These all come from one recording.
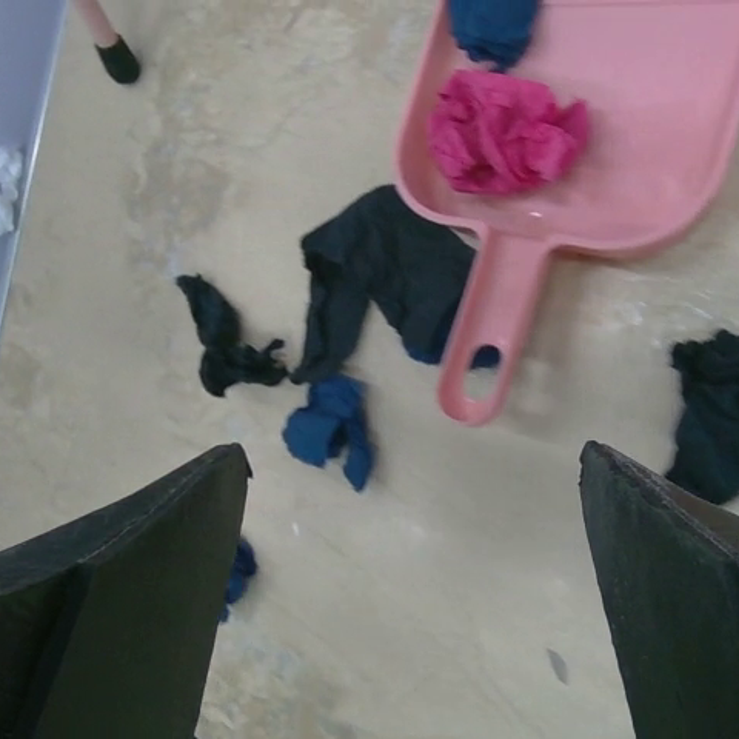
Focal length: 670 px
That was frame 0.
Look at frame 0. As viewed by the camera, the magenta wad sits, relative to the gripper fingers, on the right.
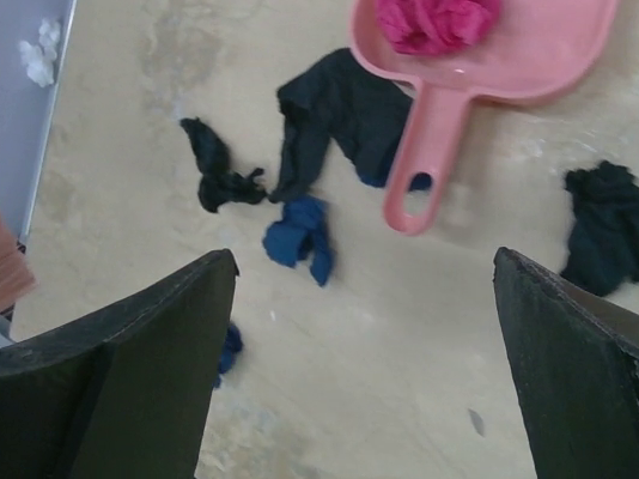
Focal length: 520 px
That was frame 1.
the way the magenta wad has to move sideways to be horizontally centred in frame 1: left.
